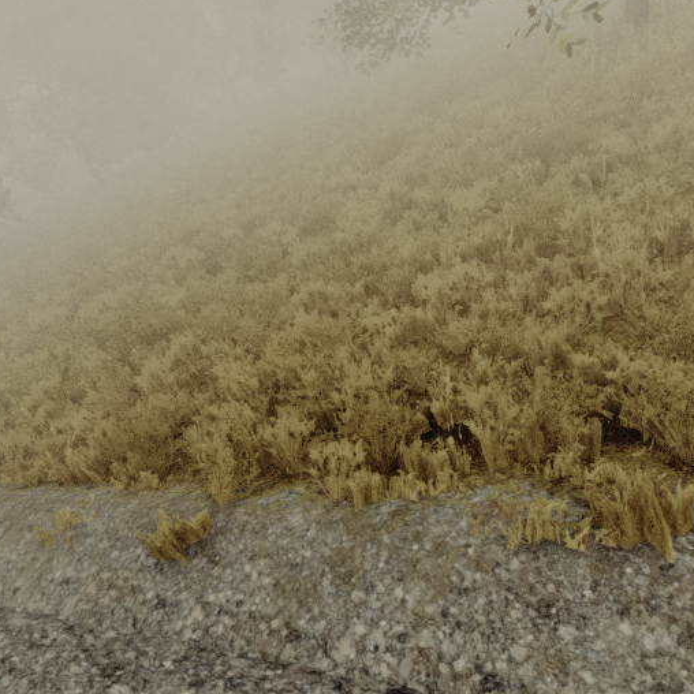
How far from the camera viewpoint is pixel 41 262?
14335 mm

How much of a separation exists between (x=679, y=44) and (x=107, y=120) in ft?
95.4

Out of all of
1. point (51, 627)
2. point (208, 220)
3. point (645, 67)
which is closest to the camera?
point (51, 627)

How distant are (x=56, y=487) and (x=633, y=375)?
18.1 feet

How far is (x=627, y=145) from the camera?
6215 mm

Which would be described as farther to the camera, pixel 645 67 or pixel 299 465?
pixel 645 67

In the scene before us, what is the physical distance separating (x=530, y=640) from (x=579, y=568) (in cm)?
43

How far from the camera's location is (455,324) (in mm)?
4503

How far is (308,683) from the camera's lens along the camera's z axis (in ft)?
6.61

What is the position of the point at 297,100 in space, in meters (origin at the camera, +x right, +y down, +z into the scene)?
(-3.00, -14.15, 26.22)

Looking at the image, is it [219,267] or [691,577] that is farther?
[219,267]

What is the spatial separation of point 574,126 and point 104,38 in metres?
32.7

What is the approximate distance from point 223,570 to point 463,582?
4.95ft

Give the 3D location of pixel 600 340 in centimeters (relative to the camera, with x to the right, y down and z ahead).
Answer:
(219, -3, 402)

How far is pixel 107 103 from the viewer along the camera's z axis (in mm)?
29486

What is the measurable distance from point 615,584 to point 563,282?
3385 millimetres

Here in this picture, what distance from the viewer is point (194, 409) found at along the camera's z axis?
16.4 ft

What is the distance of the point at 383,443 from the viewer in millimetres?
3469

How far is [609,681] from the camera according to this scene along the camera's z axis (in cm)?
177

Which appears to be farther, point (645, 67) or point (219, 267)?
point (219, 267)

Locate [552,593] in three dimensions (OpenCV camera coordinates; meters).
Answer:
(0.97, 1.18, 2.09)

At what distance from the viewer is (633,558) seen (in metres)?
2.12

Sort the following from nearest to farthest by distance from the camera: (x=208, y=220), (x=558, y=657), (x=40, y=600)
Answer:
(x=558, y=657)
(x=40, y=600)
(x=208, y=220)
